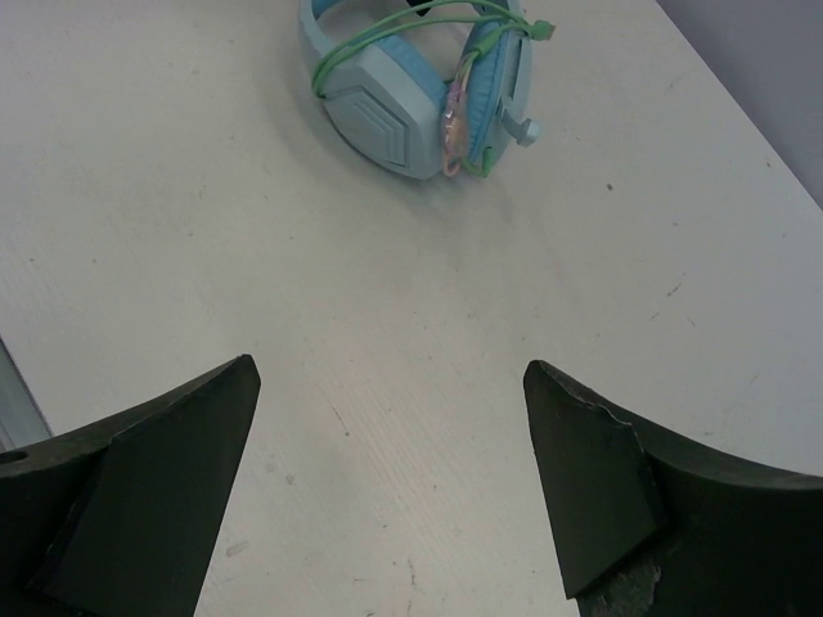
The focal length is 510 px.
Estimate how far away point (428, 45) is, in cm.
47.0
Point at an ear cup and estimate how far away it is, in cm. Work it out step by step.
Pixel: (399, 48)
Edges: (387, 37), (444, 96)
Size in the image = √((444 - 387)² + (96 - 37)²) = 82 px
Physical size ≈ 5.5 cm
Depth = focal length · physical size / size in the image = 510 · 5.5 / 82 = 34.2 cm
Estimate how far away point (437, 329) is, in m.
0.39
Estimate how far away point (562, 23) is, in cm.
51.8
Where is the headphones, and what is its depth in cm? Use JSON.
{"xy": [421, 125], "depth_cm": 34.2}
